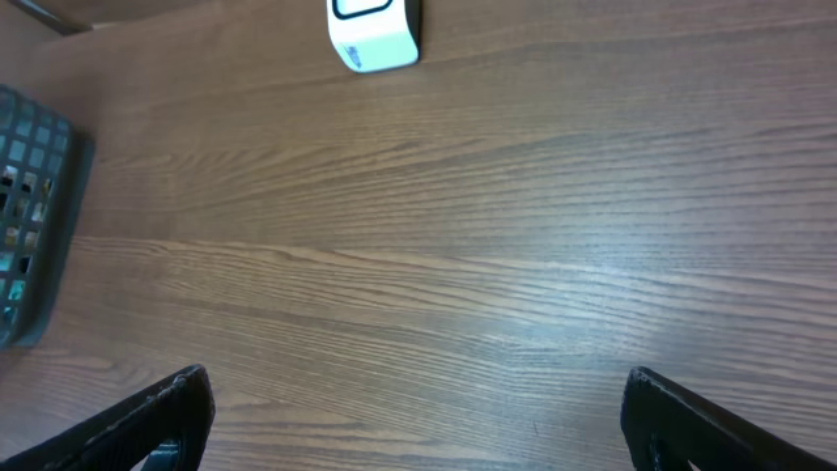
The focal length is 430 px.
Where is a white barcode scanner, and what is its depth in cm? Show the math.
Location: (373, 25)
Edge pixels: (331, 36), (419, 36)
Size in the image = 419 - 331 = 88 px
Actual size ≈ 9.4 cm
Distance from the camera = focal length · actual size / size in the image = 430 · 9.4 / 88 = 45.9 cm
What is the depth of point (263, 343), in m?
0.462
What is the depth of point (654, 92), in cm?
37.0
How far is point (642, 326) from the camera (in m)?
0.331
